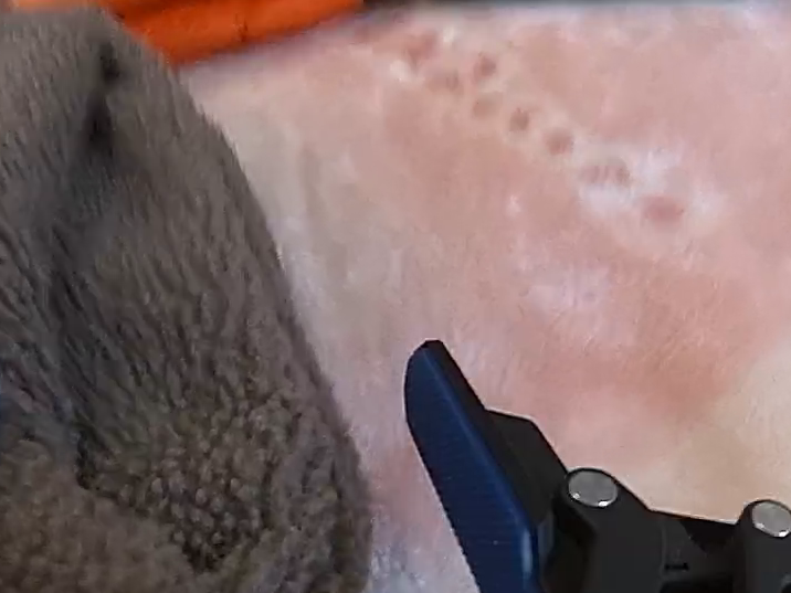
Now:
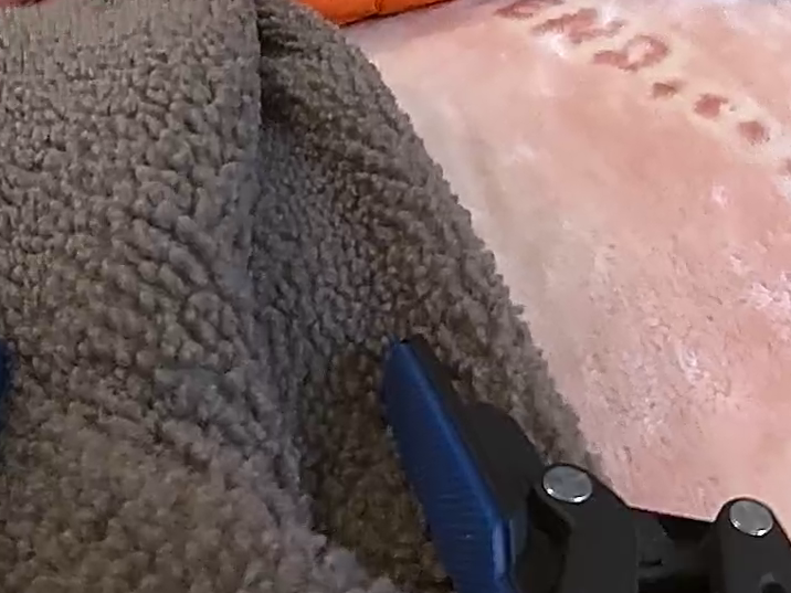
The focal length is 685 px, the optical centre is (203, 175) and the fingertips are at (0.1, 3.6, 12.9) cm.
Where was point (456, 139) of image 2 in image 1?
[292, 155]
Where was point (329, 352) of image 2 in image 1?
[127, 357]
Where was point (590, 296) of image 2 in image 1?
[385, 292]
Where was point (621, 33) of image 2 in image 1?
[456, 53]
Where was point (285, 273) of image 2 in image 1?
[95, 285]
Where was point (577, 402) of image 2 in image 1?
[358, 385]
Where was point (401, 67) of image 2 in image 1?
[255, 93]
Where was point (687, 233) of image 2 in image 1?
[481, 235]
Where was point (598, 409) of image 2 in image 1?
[380, 391]
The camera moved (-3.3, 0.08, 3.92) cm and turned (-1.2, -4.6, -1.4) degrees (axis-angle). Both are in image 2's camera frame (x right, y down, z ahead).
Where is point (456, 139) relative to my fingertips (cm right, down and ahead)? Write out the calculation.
Match in image 1: (292, 155)
Lens distortion: too large to triangulate
Depth ~ 23.6 cm
Right of the camera ~ 9.2 cm
Down from the camera ~ -1.3 cm
Offset = (right, down, depth) - fingertips = (9.2, -1.3, 23.6) - (0.1, 3.6, 12.9) = (9.1, -4.9, 10.7) cm
Between the fingers? no
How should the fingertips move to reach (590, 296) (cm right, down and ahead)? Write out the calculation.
Match in image 1: (385, 292)
Lens distortion: too large to triangulate
Depth ~ 16.2 cm
Right of the camera ~ 10.5 cm
Down from the camera ~ 3.3 cm
Offset = (right, down, depth) - fingertips = (10.5, 3.3, 16.2) - (0.1, 3.6, 12.9) = (10.4, -0.3, 3.3) cm
Between the fingers? no
